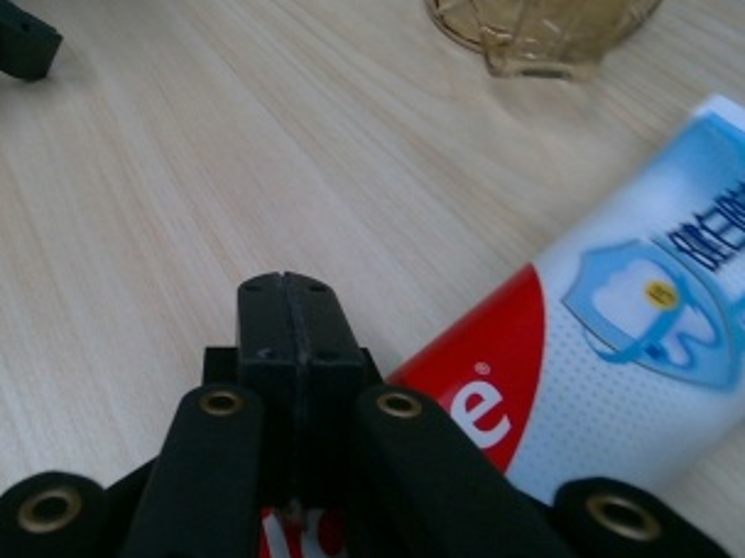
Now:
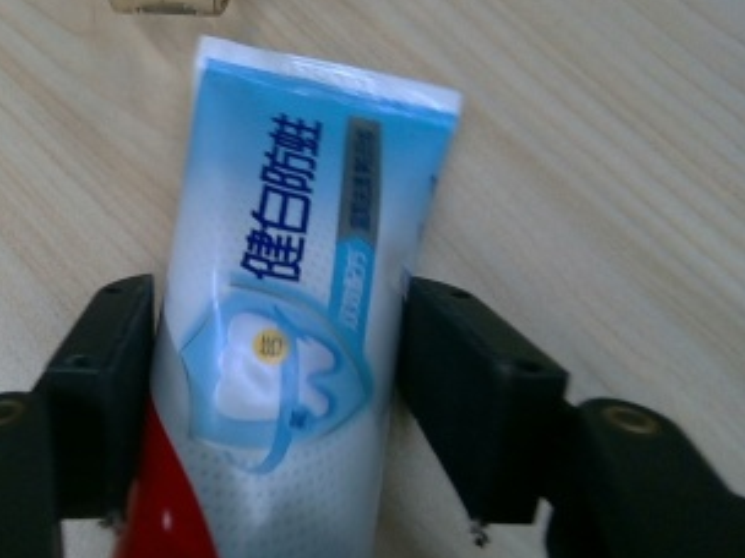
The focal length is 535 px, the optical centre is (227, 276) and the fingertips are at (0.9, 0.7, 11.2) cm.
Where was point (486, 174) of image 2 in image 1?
out of view
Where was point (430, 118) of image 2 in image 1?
out of view
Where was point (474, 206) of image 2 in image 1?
out of view
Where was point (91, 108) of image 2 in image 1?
[452, 151]
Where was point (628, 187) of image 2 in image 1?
out of view
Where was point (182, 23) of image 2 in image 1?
[530, 94]
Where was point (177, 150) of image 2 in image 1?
[532, 189]
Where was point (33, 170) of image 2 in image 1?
[401, 189]
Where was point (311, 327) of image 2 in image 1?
[706, 305]
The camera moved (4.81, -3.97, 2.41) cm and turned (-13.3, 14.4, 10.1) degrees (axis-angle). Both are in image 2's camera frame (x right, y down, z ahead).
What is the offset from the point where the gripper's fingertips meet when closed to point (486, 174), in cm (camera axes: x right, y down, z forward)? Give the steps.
Match in image 1: out of view, so can't triangulate
Depth ≈ 12.2 cm
Right of the camera = (x - centre x) * depth / focal length = (486 - 227) * 12.2 / 535 = 5.9 cm
Down from the camera = (y - centre y) * depth / focal length = (174 - 276) * 12.2 / 535 = -2.3 cm
Offset = (right, down, depth) - fingertips = (5.9, -2.3, 12.2) - (0.9, 0.7, 11.2) = (5.0, -3.0, 1.0) cm
If I closed now, would that point be between the fingertips? no
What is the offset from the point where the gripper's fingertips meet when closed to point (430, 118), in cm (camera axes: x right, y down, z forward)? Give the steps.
Match in image 1: out of view, so can't triangulate
Depth ≈ 11.8 cm
Right of the camera = (x - centre x) * depth / focal length = (430 - 227) * 11.8 / 535 = 4.5 cm
Down from the camera = (y - centre y) * depth / focal length = (118 - 276) * 11.8 / 535 = -3.5 cm
Offset = (right, down, depth) - fingertips = (4.5, -3.5, 11.8) - (0.9, 0.7, 11.2) = (3.6, -4.2, 0.6) cm
If I closed now, would that point be between the fingertips? no
